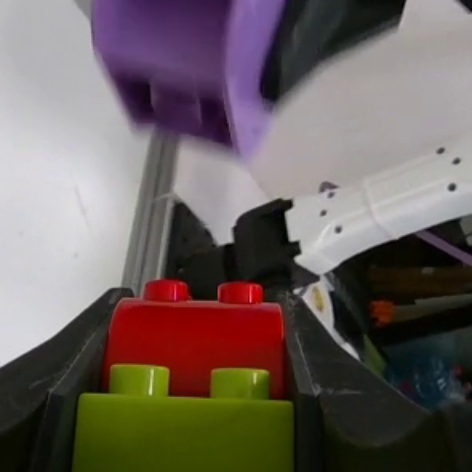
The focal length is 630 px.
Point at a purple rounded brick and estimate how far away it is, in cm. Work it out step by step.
Position in the image: (194, 26)
Edges: (91, 13), (271, 41)
Size in pixels = sqrt((271 - 91)^2 + (41 - 13)^2) = 182 px
True size ≈ 4.2 cm
Depth = focal length * true size / size in pixels = 630 * 4.2 / 182 = 14.5 cm
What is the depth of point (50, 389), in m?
0.087
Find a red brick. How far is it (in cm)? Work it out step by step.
Position in the image: (194, 346)
Edges: (107, 336), (283, 341)
Size in pixels = sqrt((283 - 107)^2 + (341 - 336)^2) = 176 px
True size ≈ 3.1 cm
Depth = focal length * true size / size in pixels = 630 * 3.1 / 176 = 11.1 cm
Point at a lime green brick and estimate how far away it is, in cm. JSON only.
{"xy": [181, 463], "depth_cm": 8.9}
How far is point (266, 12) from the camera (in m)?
0.142
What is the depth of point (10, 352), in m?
0.437
